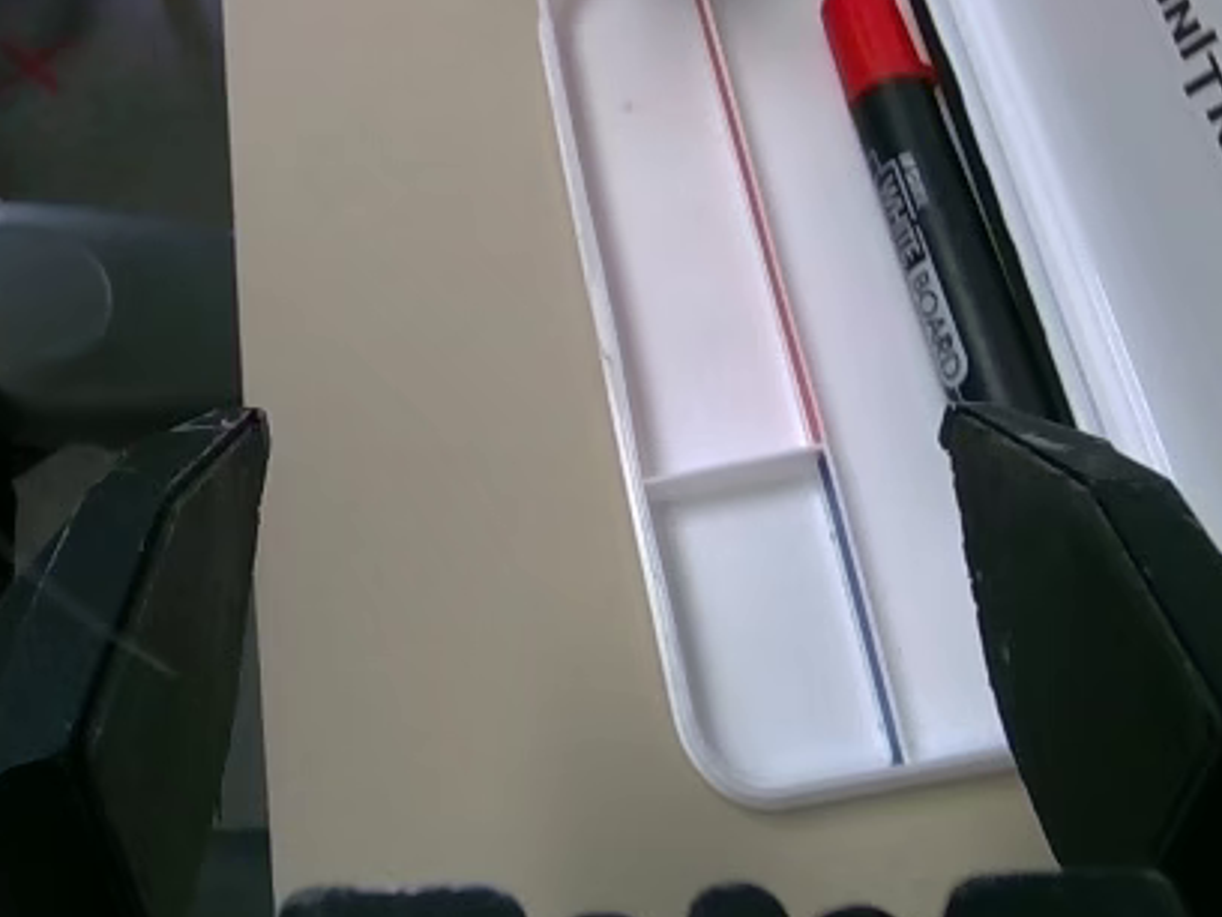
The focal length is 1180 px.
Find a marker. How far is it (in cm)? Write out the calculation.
Pixel: (959, 286)
Opposite edges: (887, 219), (969, 188)
Size in the image = sqrt((969 - 887)**2 + (219 - 188)**2) = 88 px
Real size ~ 1.7 cm
Depth = focal length * real size / size in the image = 1180 * 1.7 / 88 = 22.8 cm
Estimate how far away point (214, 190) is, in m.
1.261
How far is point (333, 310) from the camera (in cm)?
27.4
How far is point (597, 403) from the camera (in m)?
0.255
